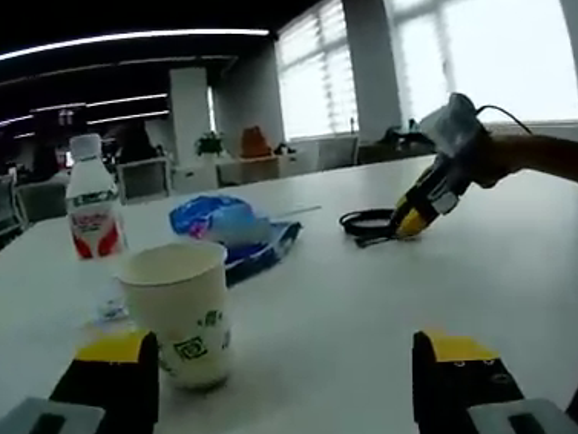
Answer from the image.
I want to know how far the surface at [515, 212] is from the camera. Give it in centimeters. 46.6
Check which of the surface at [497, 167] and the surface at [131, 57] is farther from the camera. surface at [131, 57]
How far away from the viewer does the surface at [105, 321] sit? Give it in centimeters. 27.7
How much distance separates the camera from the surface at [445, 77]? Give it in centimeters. 244.4
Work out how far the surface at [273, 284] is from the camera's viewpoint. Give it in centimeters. 34.8
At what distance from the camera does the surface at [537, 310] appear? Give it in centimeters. 20.4
